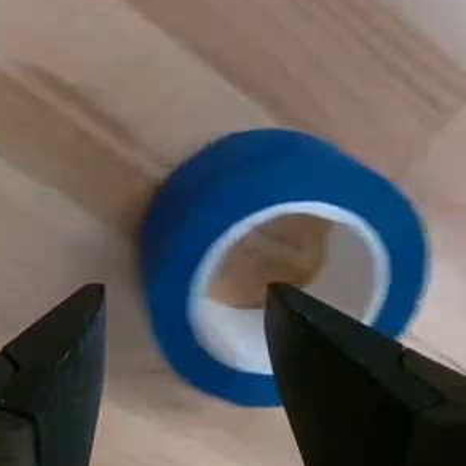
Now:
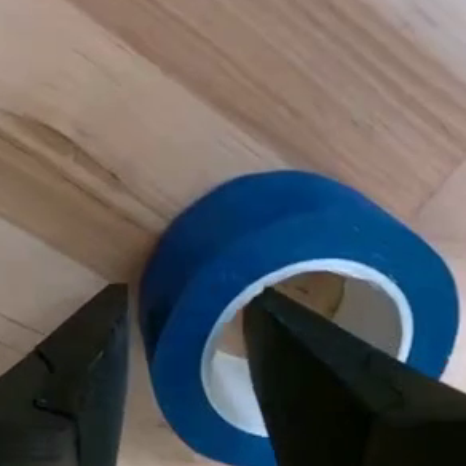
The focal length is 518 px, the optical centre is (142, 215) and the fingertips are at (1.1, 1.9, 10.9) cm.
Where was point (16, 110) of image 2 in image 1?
[35, 66]
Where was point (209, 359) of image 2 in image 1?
[196, 296]
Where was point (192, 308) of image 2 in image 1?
[184, 248]
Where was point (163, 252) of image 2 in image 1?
[161, 199]
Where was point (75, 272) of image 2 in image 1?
[76, 217]
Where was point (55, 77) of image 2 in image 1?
[72, 37]
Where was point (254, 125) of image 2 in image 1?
[253, 88]
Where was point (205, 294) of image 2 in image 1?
[195, 234]
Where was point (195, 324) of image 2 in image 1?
[186, 263]
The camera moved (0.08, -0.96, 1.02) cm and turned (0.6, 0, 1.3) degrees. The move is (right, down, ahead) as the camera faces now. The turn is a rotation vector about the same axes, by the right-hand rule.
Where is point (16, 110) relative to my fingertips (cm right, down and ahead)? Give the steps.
Same point in image 1: (35, 66)
Lens distortion: small
With the camera's turn undone = (35, 66) rotated by (-0.6, 0, -1.3) degrees = (32, 74)
Shift in y = 74 - 110 = -36 px
Pixels from centre = 74 - 215 = -141 px
Depth = (focal length · move down - pixels from centre · move ahead) / shift = (518 · (-0.96) - (-141) · 1.02) / (-36) = (-497.28 - (-143.82)) / (-36) = -353.46 / (-36) = 9.8 cm
Right of the camera = (x - centre x) · depth / focal length = (16 - 142) · 9.8 / 518 = -2.4 cm
Down from the camera = (y - centre y) · depth / focal length = (110 - 215) · 9.8 / 518 = -2.0 cm
Offset = (right, down, depth) - fingertips = (-2.4, -2.0, 9.8) - (1.1, 1.9, 10.9) = (-3.5, -3.9, -1.1) cm
Between the fingers? no
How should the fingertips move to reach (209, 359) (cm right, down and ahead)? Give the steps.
Same point in image 1: (196, 296)
Lens distortion: small
With the camera's turn undone = (196, 296) rotated by (-0.6, 0, -1.3) degrees = (198, 300)
Shift in y = 300 - 359 = -59 px
Pixels from centre = 300 - 215 = 85 px
Depth = (focal length · move down - pixels from centre · move ahead) / shift = (518 · (-0.96) - 85 · 1.02) / (-59) = (-497.28 - 86.7) / (-59) = -583.98 / (-59) = 9.9 cm
Right of the camera = (x - centre x) · depth / focal length = (209 - 142) · 9.9 / 518 = 1.3 cm
Down from the camera = (y - centre y) · depth / focal length = (359 - 215) · 9.9 / 518 = 2.8 cm
Offset = (right, down, depth) - fingertips = (1.3, 2.8, 9.9) - (1.1, 1.9, 10.9) = (0.2, 0.9, -1.0) cm
Between the fingers? yes
